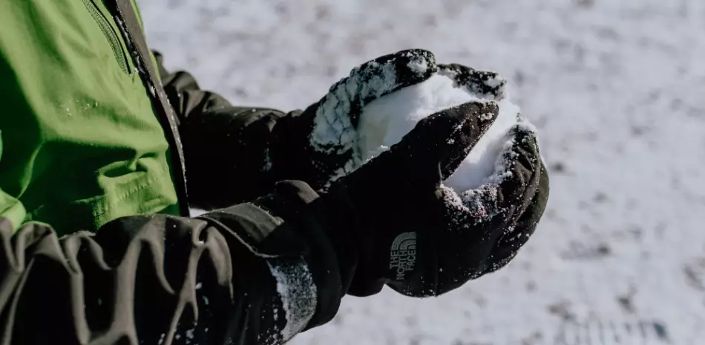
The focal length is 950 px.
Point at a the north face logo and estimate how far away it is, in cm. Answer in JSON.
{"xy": [403, 254], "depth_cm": 67.5}
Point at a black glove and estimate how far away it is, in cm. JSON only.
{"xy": [438, 215], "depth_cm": 66.6}
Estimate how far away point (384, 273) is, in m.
0.68
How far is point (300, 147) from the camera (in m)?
0.81
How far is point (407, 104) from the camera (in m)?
0.75
